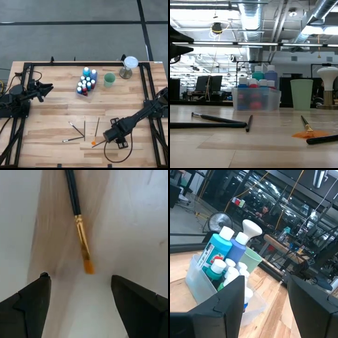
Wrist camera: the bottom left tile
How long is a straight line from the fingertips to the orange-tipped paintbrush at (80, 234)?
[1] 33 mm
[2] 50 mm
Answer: 1
